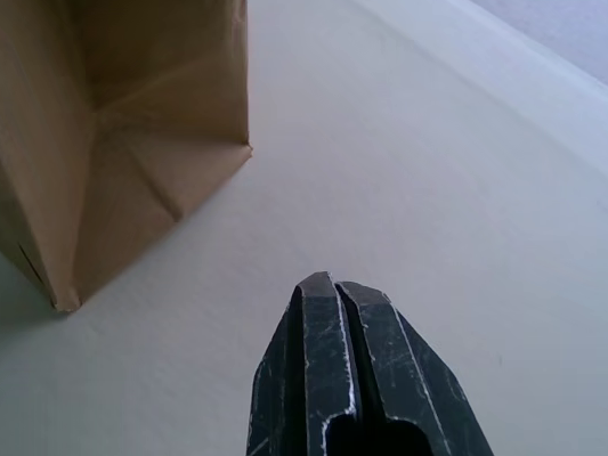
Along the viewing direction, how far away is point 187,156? ~0.178 metres
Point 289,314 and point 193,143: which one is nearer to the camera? Point 289,314
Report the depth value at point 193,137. ~0.183 metres
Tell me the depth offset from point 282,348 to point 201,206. ~0.111 metres
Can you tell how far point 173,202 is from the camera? ~0.168 metres
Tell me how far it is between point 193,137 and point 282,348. ~0.133 metres
